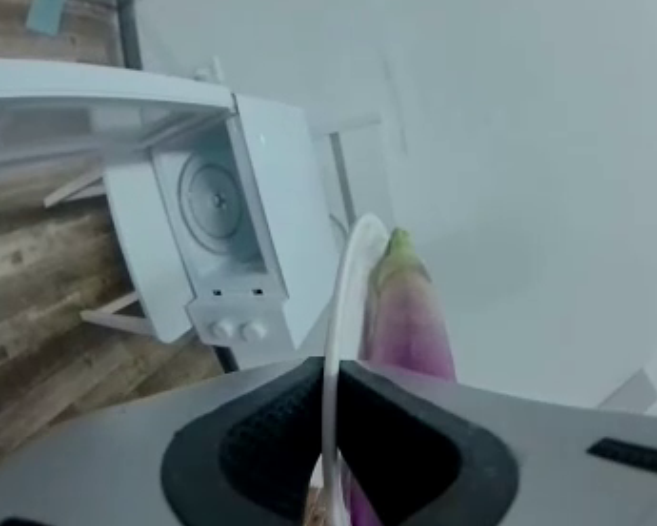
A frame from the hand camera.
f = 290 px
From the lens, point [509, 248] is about 671 mm away.
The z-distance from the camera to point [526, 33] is 453 mm.
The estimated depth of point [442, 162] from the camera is 638 mm.
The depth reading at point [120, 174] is 440 mm.
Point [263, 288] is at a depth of 504 mm.
